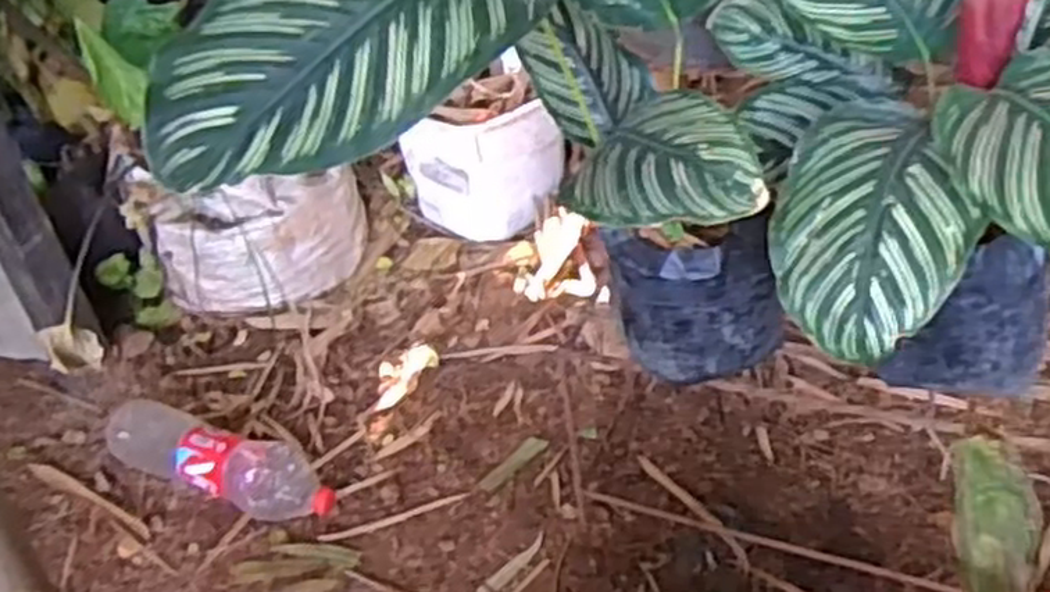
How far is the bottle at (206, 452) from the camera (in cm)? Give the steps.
Edge pixels: (104, 429), (334, 500)
Real size: about 30.0 cm
Apparent size = sqrt((334 - 104)^2 + (500 - 429)^2) = 241 px
Focal length: about 1020 px
Distance = focal length * real size / apparent size = 1020 * 30.0 / 241 = 127.0 cm
